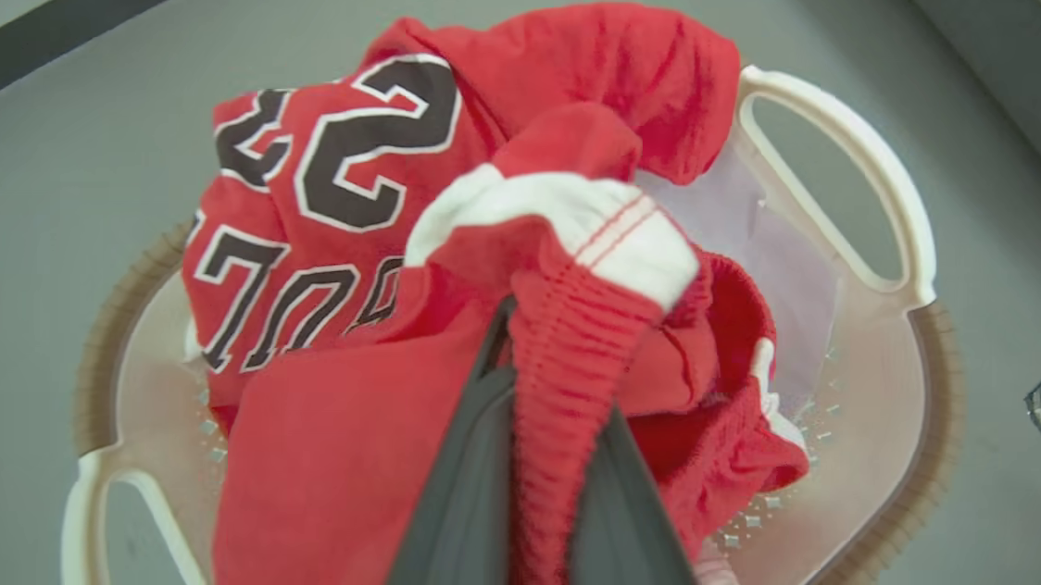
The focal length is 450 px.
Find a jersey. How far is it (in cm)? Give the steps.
Pixel: (344, 151)
Opposite edges: (187, 289), (686, 16)
Span in pixels = √((686 - 187)² + (289 - 16)²) = 569 px
Actual span ≈ 21.5 cm
Distance = focal length × actual span / span in pixels = 450 × 21.5 / 569 = 17.0 cm
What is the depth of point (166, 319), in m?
0.176
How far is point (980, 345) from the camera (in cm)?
30.9
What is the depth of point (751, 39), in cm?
36.4
